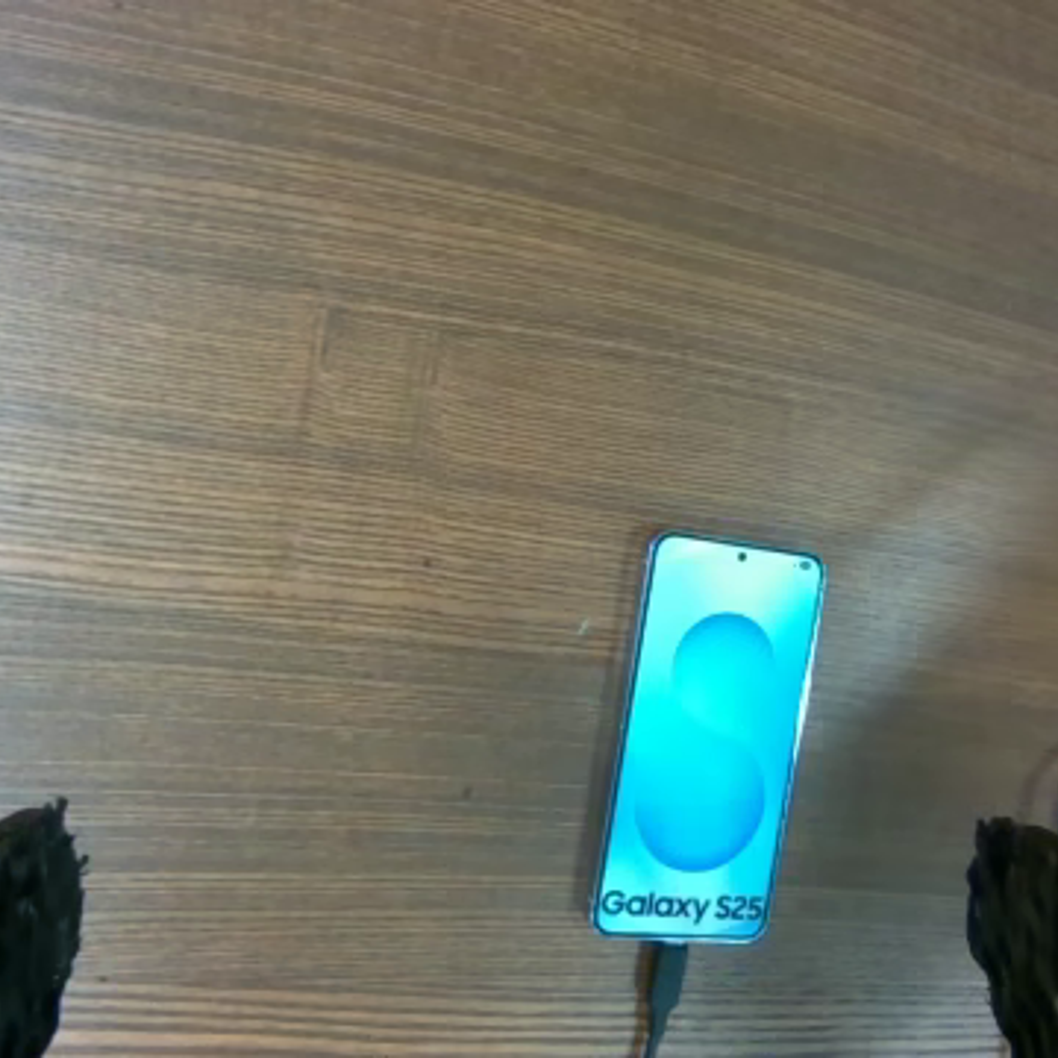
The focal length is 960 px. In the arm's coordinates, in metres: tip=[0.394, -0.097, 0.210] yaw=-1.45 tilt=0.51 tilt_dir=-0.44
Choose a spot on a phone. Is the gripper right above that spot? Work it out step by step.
Phone: pixel (733, 592)
Going straight down, the gripper lands at: (340, 616)
Error right in the image ≈ 0.138 m
Error up in the image ≈ 0.006 m
Image right, in the arm's axes = (cos(yaw), sin(yaw)) = (cos(-1.45), sin(-1.45)) = (0.121, -0.993)
Image up, in the arm's axes = (-sin(yaw), cos(yaw)) = (0.993, 0.121)
Move = error right × image right + error up × image up = 0.138 × (0.121, -0.993) + 0.006 × (0.993, 0.121) = (0.023, -0.136) m
Goal = tip + move = (0.394, -0.097) + (0.023, -0.136) = (0.417, -0.233) m
Distance to move = √(0.023² + (-0.136)²) = 0.138 m
Lined up (within 0.02 m)? 0.138 ≥ 0.02, so no
